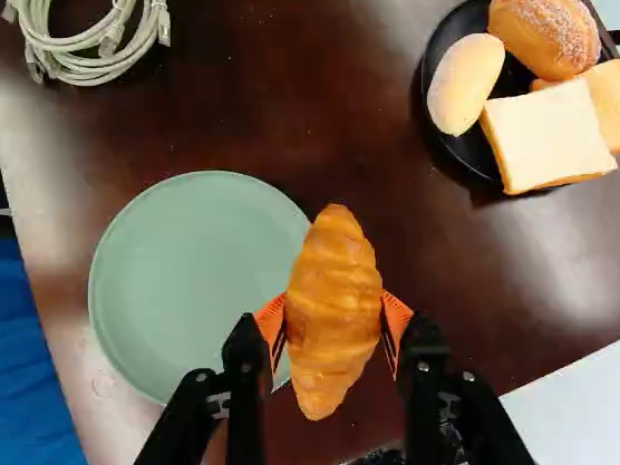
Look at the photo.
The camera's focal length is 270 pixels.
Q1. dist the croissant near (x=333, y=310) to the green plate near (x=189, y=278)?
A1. 0.216 m

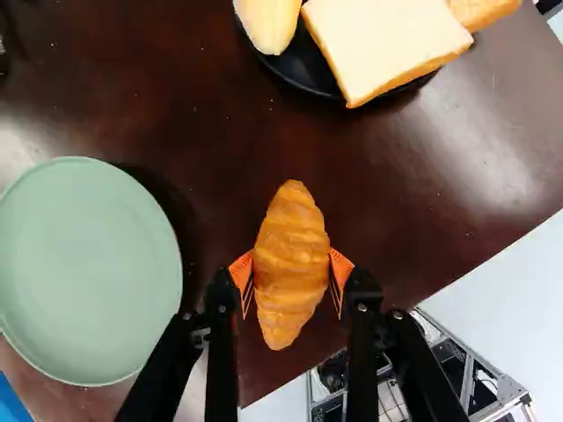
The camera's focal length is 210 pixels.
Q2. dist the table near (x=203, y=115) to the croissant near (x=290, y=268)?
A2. 0.195 m

